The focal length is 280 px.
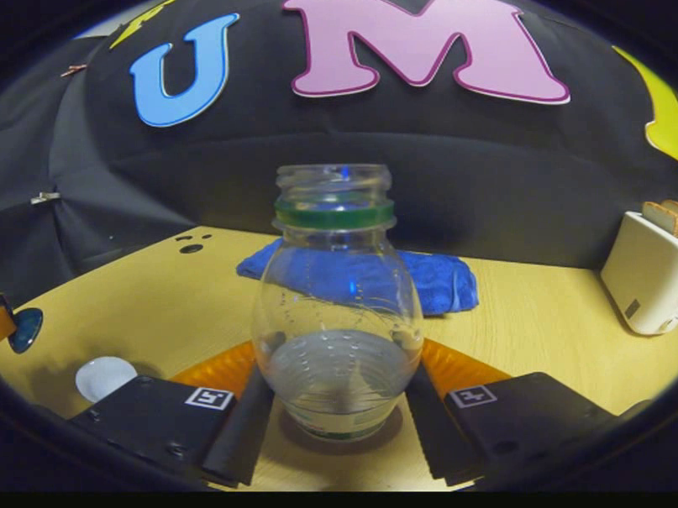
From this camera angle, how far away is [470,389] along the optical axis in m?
0.077

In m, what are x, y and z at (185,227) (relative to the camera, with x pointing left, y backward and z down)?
(0.417, -0.669, -0.084)

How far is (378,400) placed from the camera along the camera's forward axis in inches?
3.58

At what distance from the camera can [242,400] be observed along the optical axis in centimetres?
8.0

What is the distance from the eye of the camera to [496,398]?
2.68 inches

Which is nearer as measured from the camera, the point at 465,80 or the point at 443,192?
the point at 465,80

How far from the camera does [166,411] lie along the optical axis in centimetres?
5.8

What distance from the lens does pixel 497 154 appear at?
34.1 cm

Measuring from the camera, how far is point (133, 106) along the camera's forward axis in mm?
433

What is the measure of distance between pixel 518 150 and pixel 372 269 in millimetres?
399

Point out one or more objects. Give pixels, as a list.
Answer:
- white teacup (105, 376)

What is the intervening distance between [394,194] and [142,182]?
620 mm

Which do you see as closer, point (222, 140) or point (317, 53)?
point (317, 53)

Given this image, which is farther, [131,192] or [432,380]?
[131,192]

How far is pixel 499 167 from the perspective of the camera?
35.2cm

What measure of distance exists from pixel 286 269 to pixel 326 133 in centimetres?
38.6

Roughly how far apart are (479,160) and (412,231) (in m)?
0.178

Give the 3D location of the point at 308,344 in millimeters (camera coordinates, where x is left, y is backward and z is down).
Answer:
(10, -86, 33)
